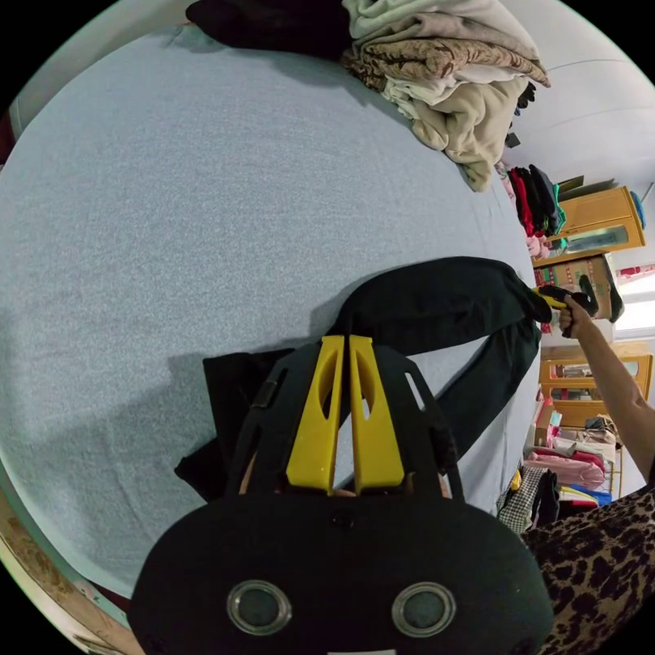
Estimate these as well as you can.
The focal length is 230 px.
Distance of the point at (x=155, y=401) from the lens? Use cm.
15.2 cm
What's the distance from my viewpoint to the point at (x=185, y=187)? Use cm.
17.7 cm
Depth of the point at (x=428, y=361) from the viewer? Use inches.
12.5 in
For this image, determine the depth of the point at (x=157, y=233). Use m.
0.164 m
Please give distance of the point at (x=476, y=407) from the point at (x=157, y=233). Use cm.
53.0 cm
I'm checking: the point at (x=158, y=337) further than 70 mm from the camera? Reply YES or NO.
YES
